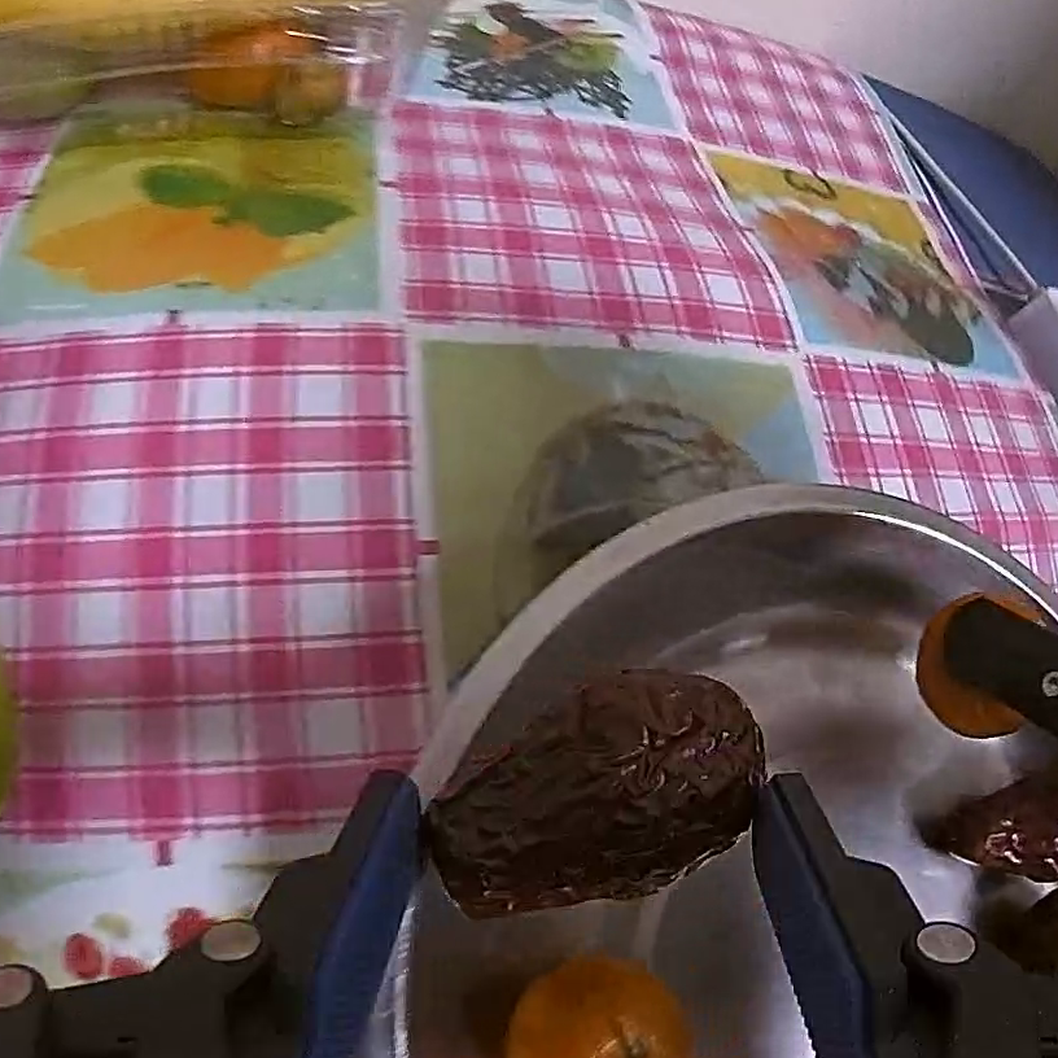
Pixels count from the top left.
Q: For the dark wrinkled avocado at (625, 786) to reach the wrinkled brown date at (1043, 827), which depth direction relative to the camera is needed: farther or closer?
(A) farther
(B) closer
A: (A) farther
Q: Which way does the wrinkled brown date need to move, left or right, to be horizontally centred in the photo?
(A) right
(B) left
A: (B) left
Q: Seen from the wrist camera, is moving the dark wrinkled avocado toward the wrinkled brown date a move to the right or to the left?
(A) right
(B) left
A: (A) right
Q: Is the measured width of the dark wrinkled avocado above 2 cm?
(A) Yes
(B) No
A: (A) Yes
